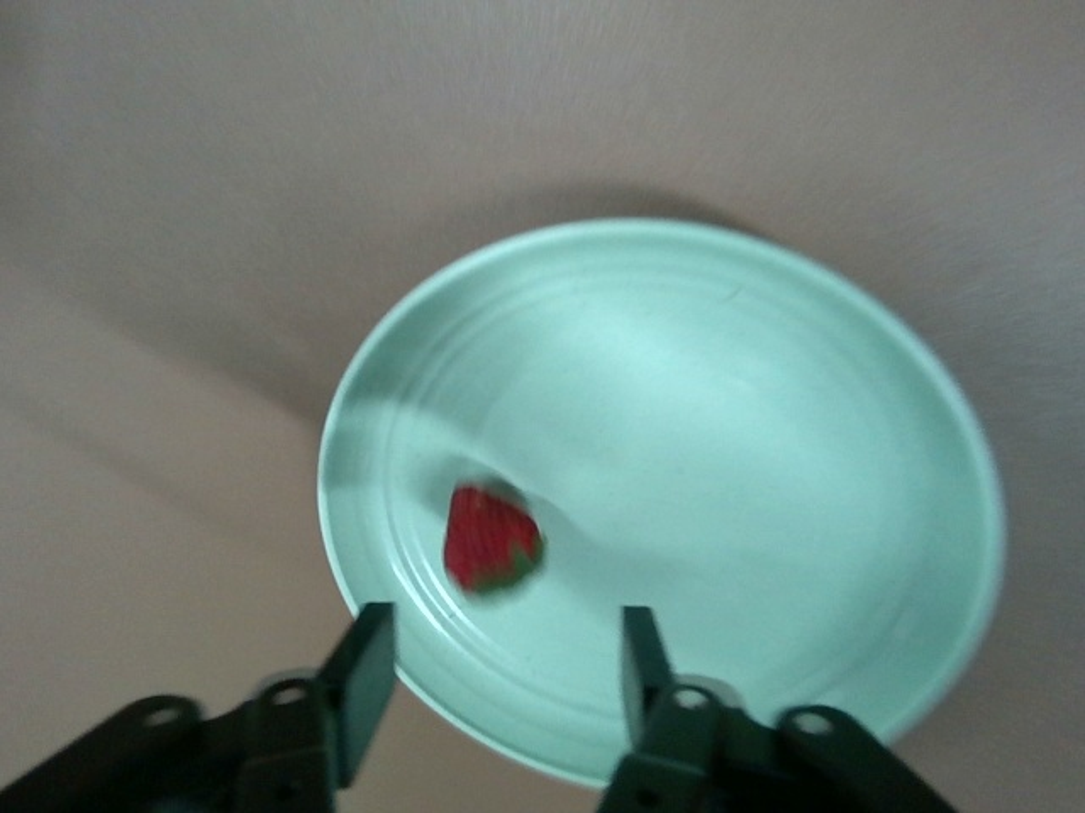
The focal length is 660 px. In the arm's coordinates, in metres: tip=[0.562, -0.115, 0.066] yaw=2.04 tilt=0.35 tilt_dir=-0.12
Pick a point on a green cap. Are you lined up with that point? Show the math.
Green cap: pixel (521, 568)
Where the gripper would land: (554, 528)
Gap right in the image ≈ -0.008 m
Gap up in the image ≈ -0.007 m
Image right, in the arm's axes = (cos(yaw), sin(yaw)) = (cos(2.04), sin(2.04)) = (-0.452, 0.892)
Image up, in the arm's axes = (-sin(yaw), cos(yaw)) = (-0.892, -0.452)
Move = gap right · image right + gap up · image up = -0.008 · (-0.452, 0.892) + (-0.007) · (-0.892, -0.452) = (0.010, -0.004) m
Goal = tip + move = (0.562, -0.115) + (0.010, -0.004) = (0.572, -0.119) m
Distance to move = √(0.010² + (-0.004)²) = 0.011 m
Lined up (within 0.02 m)? 0.011 < 0.02, so yes
